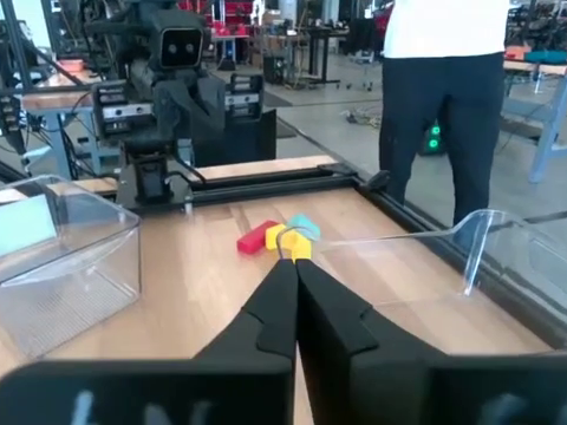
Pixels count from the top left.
| Distance (the surface at (564, 106), the red block at (254, 240)) (millimetres) | 3146 |
| the red block at (254, 240) depth value (millimetres) | 526 |
| the surface at (564, 106) compared to the surface at (82, 139), nearer | surface at (82, 139) |
